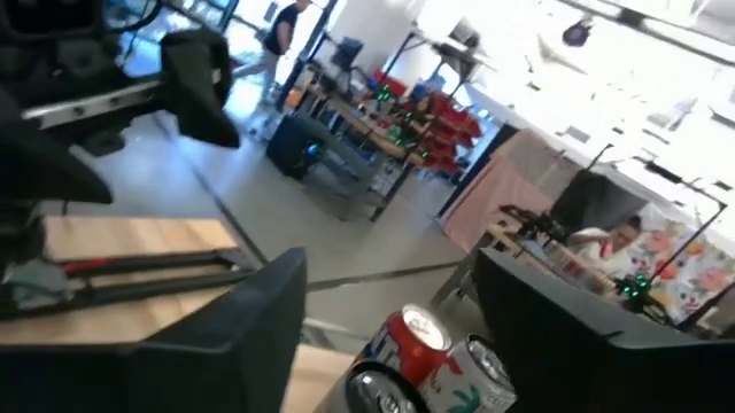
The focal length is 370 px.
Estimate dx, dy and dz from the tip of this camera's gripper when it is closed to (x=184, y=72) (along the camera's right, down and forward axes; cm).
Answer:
(-12.2, -9.8, 11.8)

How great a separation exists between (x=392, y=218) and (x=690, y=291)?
312.0 cm

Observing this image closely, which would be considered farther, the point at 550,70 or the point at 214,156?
the point at 550,70

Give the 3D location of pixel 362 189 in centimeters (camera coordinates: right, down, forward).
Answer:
(-3.0, -12.6, 365.4)

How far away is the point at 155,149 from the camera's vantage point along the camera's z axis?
2747 mm

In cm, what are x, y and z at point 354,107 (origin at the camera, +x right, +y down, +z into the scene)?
(-11.3, -97.1, 378.7)

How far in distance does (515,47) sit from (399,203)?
2447 millimetres

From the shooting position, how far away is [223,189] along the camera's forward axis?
2.801 m

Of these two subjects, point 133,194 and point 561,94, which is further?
point 561,94

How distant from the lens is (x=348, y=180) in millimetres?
3800

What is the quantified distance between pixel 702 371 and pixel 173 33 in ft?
0.939

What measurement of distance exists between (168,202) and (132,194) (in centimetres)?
19.8

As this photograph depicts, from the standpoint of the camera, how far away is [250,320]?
6.4 centimetres

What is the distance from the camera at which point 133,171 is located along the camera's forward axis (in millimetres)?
2342

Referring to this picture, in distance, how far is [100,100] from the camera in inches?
8.45

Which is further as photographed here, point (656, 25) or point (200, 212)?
point (656, 25)

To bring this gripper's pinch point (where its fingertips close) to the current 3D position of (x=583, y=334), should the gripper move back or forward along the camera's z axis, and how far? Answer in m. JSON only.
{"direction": "back", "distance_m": 0.047}

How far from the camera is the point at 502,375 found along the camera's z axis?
282 mm

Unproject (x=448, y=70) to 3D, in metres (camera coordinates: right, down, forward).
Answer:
(1.012, -1.611, 4.522)

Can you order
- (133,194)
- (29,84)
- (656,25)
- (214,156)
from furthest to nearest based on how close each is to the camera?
(656,25)
(214,156)
(133,194)
(29,84)

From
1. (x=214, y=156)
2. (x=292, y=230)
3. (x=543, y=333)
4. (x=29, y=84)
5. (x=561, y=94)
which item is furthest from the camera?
(x=561, y=94)

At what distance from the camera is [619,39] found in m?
4.095

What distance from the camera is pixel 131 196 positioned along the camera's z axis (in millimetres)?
2119

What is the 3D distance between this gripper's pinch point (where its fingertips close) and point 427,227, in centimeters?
500.0

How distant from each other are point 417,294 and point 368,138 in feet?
4.783

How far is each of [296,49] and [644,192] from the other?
13.662ft

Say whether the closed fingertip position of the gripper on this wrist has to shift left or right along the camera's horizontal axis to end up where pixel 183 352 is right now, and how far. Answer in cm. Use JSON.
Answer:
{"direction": "left", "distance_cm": 3.2}
